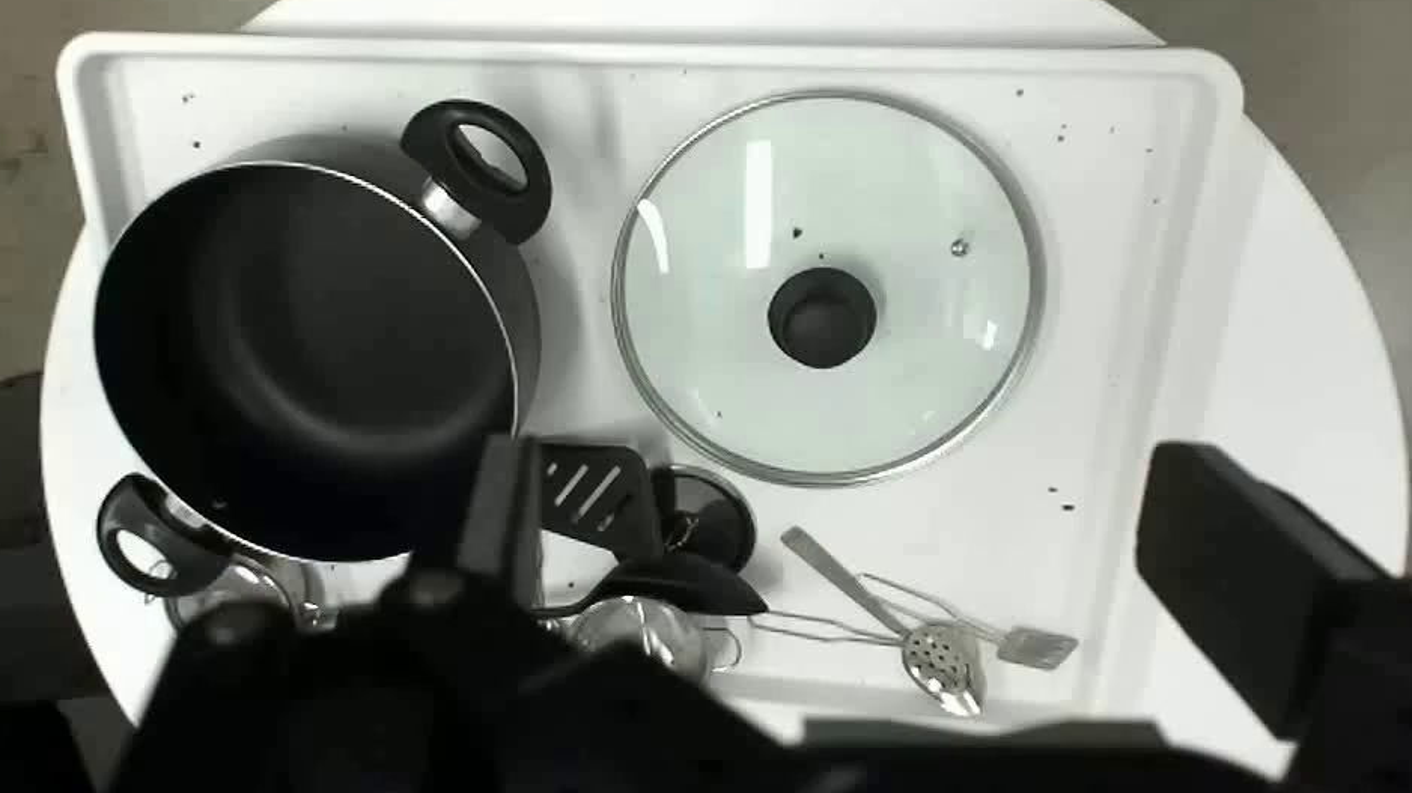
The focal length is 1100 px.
Side to side, the width of the lid is about 0.248 metres.
In this image, the depth of the perforated spoon is roughly 0.742 metres.
From where the picture was taken, the pot is about 0.725 metres away.
